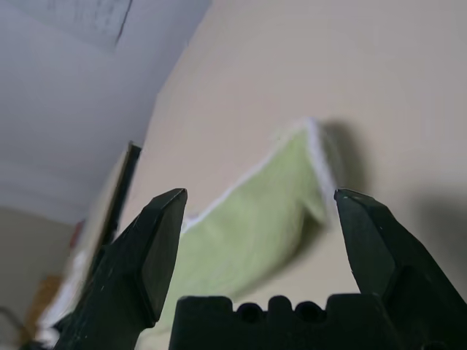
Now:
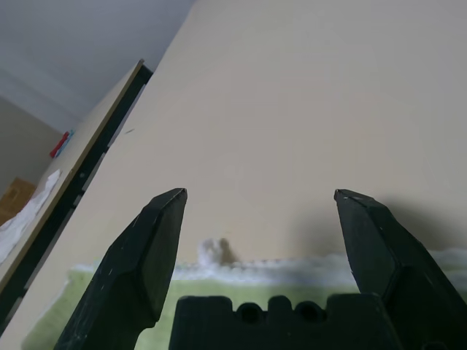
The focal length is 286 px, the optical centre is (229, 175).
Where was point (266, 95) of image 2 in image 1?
[205, 140]
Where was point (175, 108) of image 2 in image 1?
[161, 166]
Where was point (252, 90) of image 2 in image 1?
[199, 140]
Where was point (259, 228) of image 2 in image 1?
[206, 203]
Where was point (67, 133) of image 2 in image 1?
[79, 223]
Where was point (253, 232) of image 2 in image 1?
[204, 206]
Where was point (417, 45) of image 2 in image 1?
[253, 99]
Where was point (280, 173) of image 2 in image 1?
[212, 175]
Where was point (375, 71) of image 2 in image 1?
[241, 115]
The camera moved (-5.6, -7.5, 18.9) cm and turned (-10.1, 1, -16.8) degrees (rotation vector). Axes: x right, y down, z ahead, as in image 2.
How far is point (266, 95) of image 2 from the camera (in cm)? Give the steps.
Match in image 1: (205, 140)
Lens distortion: small
Corrected for the turn = (205, 140) rotated by (10.1, -1, 16.8) degrees = (218, 81)
Parallax in x = 218 - 266 = -48 px
Pixels from centre = 218 - 229 = -11 px
Depth = (focal length * move right - pixels from centre * move ahead) / parallax = (286 * (-5.6) - (-11) * 18.9) / (-48) = (-1601.6 - (-207.9)) / (-48) = -1393.7 / (-48) = 29.0 cm
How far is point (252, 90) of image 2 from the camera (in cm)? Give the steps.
Match in image 1: (199, 140)
Lens distortion: small
Corrected for the turn = (199, 140) rotated by (10.1, -1, 16.8) degrees = (212, 79)
Parallax in x = 212 - 252 = -40 px
Pixels from centre = 212 - 229 = -17 px
Depth = (focal length * move right - pixels from centre * move ahead) / parallax = (286 * (-5.6) - (-17) * 18.9) / (-40) = (-1601.6 - (-321.3)) / (-40) = -1280.3 / (-40) = 32.0 cm
